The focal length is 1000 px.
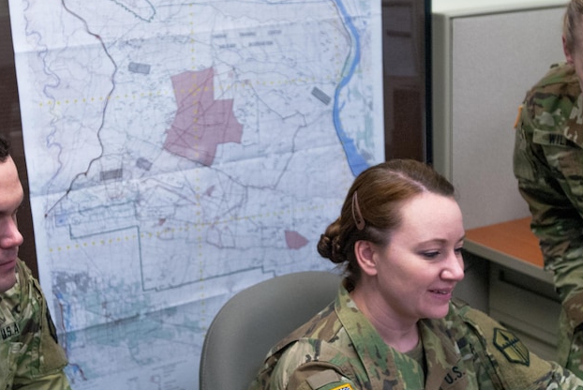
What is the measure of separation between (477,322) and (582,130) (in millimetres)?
525

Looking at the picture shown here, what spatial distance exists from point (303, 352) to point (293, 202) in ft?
3.24

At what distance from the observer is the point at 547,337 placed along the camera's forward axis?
2625mm

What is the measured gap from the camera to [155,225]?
89.2 inches

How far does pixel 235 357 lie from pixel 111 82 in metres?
0.79

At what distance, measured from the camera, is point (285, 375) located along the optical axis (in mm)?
1480

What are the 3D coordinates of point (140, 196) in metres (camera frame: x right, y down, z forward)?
(-0.34, 0.00, 2.23)

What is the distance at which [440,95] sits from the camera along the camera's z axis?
2.64m

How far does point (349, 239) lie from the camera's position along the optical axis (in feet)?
5.34

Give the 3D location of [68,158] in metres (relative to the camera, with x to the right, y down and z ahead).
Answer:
(-0.47, -0.08, 2.12)

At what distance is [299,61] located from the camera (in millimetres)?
2398

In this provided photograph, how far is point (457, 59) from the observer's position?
2.63m

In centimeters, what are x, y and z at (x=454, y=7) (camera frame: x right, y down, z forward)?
(43, -50, 271)

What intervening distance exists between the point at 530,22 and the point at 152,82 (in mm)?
1119

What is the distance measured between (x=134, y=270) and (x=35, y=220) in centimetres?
27

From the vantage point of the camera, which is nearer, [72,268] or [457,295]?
[72,268]

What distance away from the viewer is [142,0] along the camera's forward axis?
2.16 m

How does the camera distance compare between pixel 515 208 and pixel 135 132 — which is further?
pixel 515 208

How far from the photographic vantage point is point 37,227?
2.11m

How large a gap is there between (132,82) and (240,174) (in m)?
0.36
